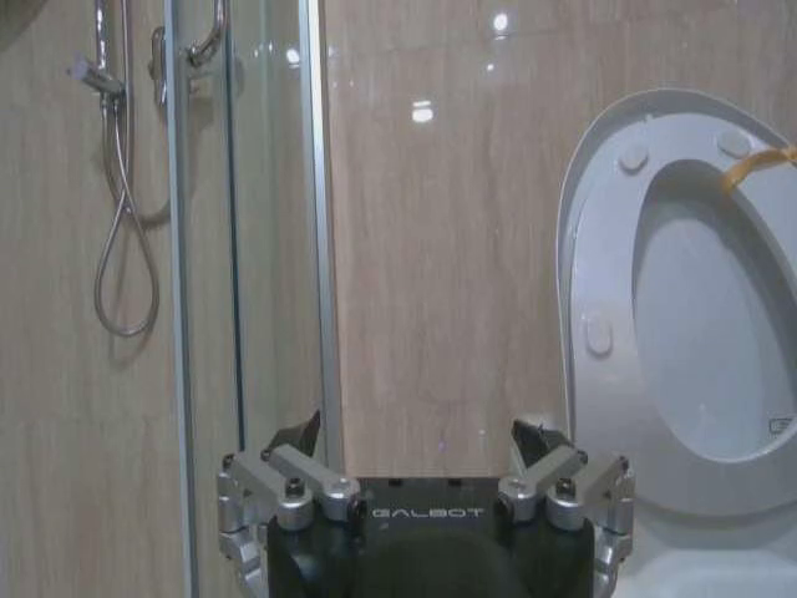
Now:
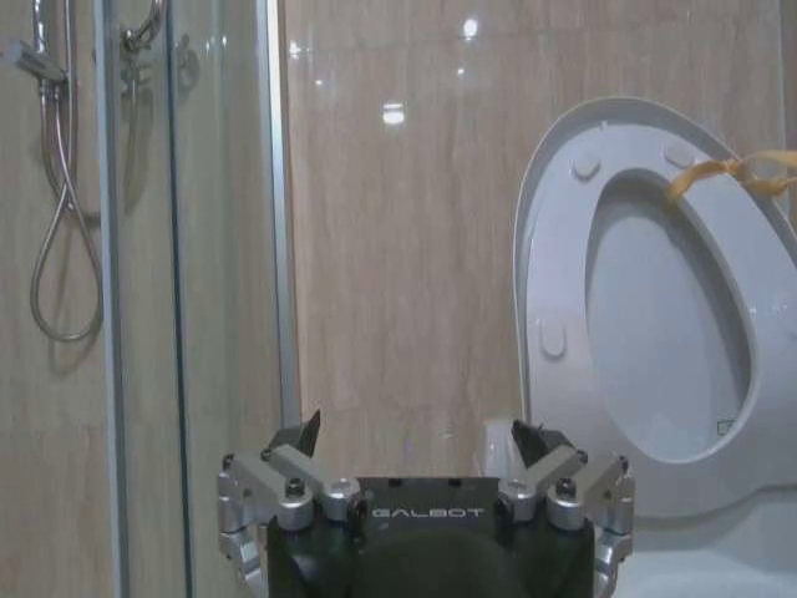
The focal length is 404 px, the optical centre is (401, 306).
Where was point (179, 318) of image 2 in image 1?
[237, 314]
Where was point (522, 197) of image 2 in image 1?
[565, 194]
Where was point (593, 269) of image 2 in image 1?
[638, 266]
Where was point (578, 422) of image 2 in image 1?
[625, 419]
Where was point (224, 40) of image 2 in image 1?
[270, 46]
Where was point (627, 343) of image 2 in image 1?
[673, 340]
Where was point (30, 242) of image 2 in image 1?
[92, 244]
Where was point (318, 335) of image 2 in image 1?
[358, 332]
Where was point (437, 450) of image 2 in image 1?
[475, 446]
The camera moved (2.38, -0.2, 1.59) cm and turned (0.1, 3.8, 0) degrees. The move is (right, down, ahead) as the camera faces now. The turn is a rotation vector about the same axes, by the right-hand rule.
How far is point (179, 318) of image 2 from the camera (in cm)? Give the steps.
In image 1: (237, 314)
Lens distortion: small
Without the rotation = (237, 314) rotated by (-0.1, -3.8, 0) degrees = (205, 315)
Shift in x = 205 - 179 = 26 px
Pixels from centre = 205 - 401 = -196 px
Depth = (focal length * move right - pixels from centre * move ahead) / shift = (404 * 2.38 - (-196) * 1.59) / 26 = (961.52 - (-311.64)) / 26 = 1273.16 / 26 = 49.0 cm
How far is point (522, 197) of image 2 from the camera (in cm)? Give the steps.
In image 1: (565, 194)
Lens distortion: small, but non-square pixels can throw off triangulation
Depth by eye ≈ 59.0 cm
